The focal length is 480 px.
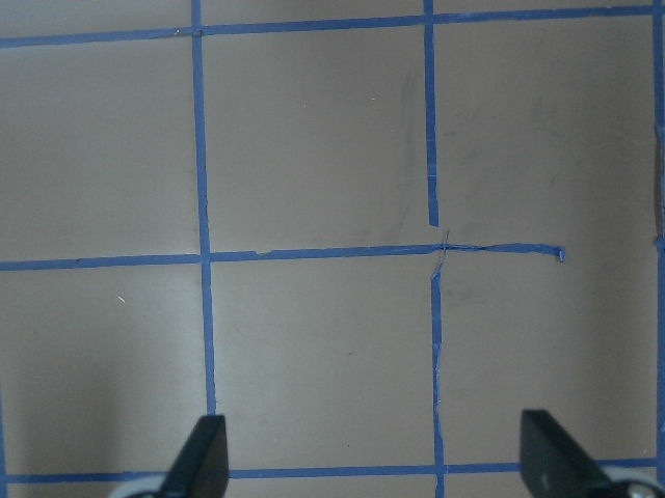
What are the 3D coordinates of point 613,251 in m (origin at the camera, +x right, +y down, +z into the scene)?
(0.291, 0.001, 0.500)

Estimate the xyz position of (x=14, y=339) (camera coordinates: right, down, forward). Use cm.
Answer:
(-34.7, 9.7, 52.1)

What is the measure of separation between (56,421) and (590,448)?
0.576 metres

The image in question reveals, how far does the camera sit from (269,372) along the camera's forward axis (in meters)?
0.515

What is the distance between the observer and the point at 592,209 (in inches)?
19.63

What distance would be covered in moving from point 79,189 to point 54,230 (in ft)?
0.172

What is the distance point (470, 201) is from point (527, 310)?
129mm

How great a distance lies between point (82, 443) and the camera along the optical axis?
0.524 m

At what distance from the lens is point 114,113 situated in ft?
1.659

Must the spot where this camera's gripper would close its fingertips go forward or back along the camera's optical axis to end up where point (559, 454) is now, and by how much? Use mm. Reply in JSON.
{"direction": "back", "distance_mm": 41}

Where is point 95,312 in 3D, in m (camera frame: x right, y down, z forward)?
(-0.256, 0.067, 0.517)

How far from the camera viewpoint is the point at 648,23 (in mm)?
488

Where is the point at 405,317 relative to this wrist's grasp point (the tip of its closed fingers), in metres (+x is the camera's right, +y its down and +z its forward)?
(0.064, 0.014, 0.349)

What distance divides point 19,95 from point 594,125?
1.974 ft

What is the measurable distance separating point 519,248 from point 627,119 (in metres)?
0.171

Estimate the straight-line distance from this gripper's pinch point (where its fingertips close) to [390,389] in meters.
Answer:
0.367

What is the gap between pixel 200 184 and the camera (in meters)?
0.507

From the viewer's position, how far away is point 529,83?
1.619 ft

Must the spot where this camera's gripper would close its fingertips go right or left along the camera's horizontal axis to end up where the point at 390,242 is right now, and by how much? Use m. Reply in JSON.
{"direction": "right", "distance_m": 0.047}

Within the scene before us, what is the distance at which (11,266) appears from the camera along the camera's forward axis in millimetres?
517

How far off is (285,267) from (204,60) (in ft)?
0.757

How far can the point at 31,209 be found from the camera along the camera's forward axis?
513 millimetres
